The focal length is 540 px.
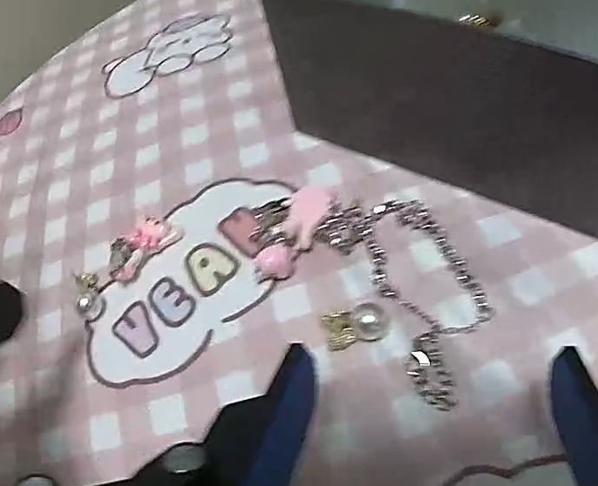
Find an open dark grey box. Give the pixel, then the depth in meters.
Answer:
(476, 109), 0.150 meters

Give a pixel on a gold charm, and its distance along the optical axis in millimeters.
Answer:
(358, 327), 161 millimeters

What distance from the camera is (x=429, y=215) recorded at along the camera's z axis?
18.0cm

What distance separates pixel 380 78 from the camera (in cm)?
16.6

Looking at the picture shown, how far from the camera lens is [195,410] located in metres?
0.158

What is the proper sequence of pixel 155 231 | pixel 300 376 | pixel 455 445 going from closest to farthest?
pixel 300 376
pixel 455 445
pixel 155 231

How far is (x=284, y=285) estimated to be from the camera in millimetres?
177

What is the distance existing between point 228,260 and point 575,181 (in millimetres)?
118

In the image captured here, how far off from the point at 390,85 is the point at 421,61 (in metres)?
0.017

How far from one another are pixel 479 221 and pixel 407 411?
0.070 metres

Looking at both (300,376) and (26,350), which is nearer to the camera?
(300,376)

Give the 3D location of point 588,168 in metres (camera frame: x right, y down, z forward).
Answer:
(0.083, -0.022, 0.139)

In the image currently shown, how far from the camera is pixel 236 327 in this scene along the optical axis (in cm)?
17.2

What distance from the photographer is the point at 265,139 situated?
22.3 cm

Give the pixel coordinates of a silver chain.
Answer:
(432, 266)

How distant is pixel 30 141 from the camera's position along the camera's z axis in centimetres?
27.0

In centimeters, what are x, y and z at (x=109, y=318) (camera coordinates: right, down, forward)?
(-7.0, 2.7, 18.7)

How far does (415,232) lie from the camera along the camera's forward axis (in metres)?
0.177

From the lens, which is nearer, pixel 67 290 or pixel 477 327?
pixel 477 327

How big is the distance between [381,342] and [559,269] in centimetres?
6.1
